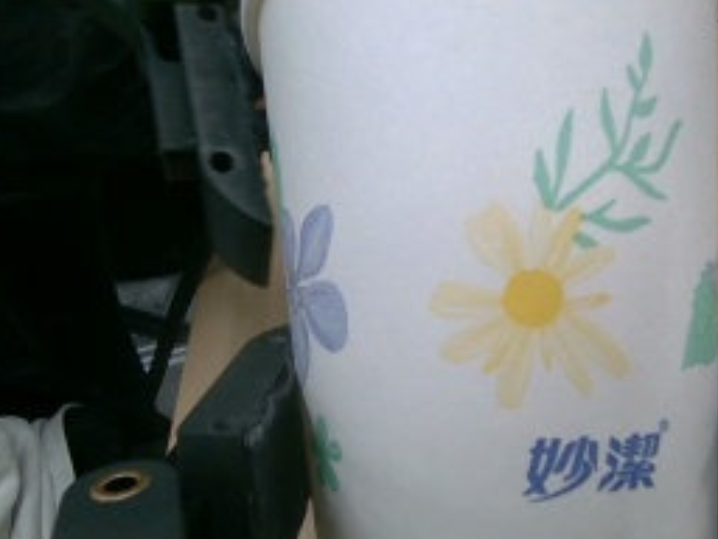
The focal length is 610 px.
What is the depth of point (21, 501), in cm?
26.3
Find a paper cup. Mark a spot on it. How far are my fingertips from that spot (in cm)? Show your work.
Where the fingertips would meet: pixel (490, 369), depth: about 11.2 cm
Paper cup: pixel (495, 124), depth: about 6.1 cm
Ahead = object depth - fingertip depth = 6.1 - 11.2 = -5.1 cm
Right of the fingertips: about -0.4 cm
Down from the fingertips: about -2.7 cm
Distance = sqrt(ahead^2 + right^2 + down^2) = sqrt((-5.1)^2 + (-0.4)^2 + (-2.7)^2) = 5.8 cm
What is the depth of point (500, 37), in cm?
5.9
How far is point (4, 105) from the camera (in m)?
0.26
